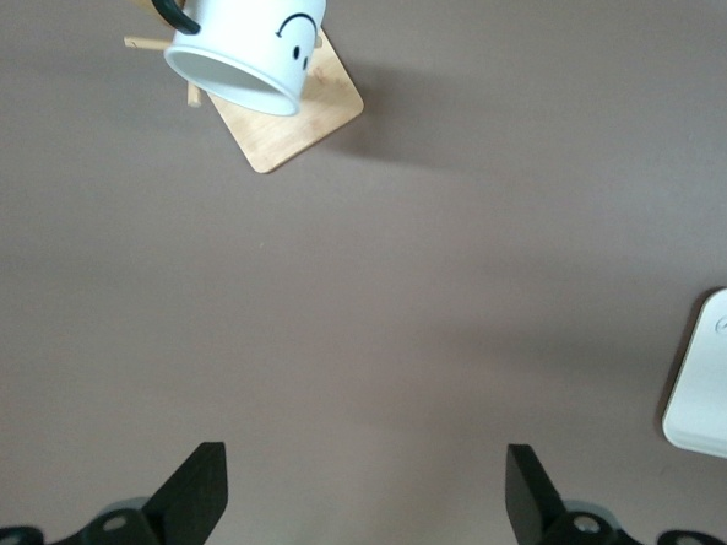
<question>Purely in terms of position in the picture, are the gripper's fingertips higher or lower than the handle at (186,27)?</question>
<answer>In the picture, the gripper's fingertips appear lower than the handle at (186,27).</answer>
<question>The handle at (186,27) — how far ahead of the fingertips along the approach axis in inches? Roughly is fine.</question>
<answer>6 inches more.</answer>
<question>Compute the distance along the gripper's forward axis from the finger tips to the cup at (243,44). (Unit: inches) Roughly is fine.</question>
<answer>Roughly 6 inches ahead of the tips.</answer>
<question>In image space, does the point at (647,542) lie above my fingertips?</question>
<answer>No.</answer>
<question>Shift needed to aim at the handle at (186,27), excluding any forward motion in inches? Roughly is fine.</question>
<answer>That's 5 inches to the left and 8 inches up.</answer>
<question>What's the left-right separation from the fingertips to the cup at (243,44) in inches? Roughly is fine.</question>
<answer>3 inches to the left or so.</answer>
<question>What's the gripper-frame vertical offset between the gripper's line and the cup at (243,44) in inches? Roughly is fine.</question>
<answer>It's 8 inches up.</answer>
